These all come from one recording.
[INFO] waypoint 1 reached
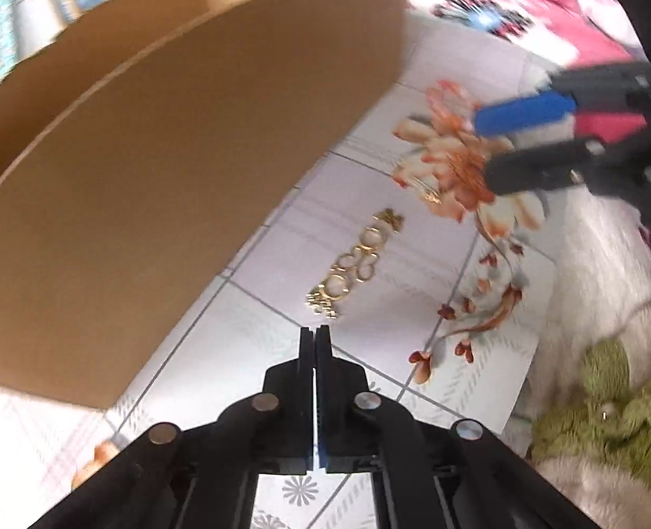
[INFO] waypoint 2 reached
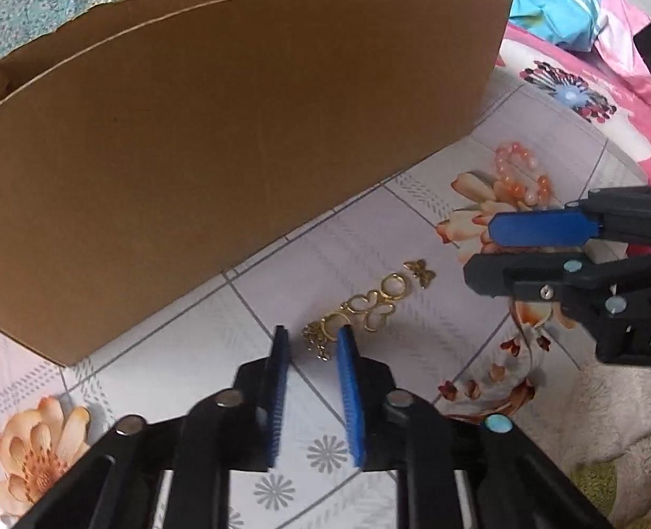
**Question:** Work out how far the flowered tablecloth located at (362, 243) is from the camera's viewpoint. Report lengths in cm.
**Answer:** 15.9 cm

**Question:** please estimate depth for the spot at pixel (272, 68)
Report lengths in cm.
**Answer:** 8.3 cm

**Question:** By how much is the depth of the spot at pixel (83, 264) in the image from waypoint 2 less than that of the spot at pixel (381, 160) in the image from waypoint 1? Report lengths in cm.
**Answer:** 10.2 cm

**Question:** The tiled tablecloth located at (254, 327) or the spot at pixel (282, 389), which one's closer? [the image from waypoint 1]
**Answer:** The spot at pixel (282, 389)

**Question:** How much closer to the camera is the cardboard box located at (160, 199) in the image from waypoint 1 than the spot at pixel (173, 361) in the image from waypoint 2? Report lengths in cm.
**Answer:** 2.5 cm

